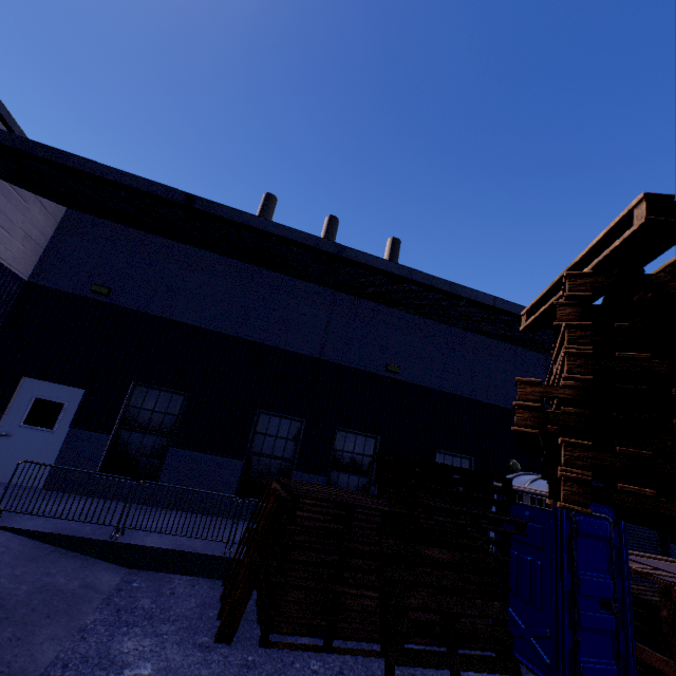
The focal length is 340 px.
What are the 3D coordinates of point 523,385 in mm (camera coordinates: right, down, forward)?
(1428, 362, 2604)

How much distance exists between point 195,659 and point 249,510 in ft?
18.0

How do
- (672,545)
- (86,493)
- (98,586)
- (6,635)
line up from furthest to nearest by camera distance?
(672,545) → (86,493) → (98,586) → (6,635)

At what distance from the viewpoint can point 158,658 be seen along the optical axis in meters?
3.91

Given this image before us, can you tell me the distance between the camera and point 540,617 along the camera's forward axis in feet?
17.9

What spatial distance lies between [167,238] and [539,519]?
38.4ft

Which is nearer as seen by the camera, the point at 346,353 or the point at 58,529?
the point at 58,529

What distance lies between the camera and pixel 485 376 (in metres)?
12.6

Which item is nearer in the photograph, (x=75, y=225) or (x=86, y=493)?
(x=86, y=493)

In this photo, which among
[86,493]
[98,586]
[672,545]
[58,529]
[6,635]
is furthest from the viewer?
[672,545]

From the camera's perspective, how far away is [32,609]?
4.14m

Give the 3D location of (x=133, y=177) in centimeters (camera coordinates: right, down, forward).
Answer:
(-278, -218, 460)

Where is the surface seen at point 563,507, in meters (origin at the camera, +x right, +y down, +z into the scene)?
(1.44, 1.08, 2.16)

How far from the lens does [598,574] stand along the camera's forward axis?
550cm

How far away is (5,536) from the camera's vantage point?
552 cm

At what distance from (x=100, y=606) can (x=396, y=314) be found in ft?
34.0

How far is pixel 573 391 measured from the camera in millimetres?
2426

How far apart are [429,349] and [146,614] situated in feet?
33.5

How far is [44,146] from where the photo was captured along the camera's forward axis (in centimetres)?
439

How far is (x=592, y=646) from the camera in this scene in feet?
16.9

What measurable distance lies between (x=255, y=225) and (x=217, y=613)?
585cm

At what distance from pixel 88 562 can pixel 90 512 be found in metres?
1.98
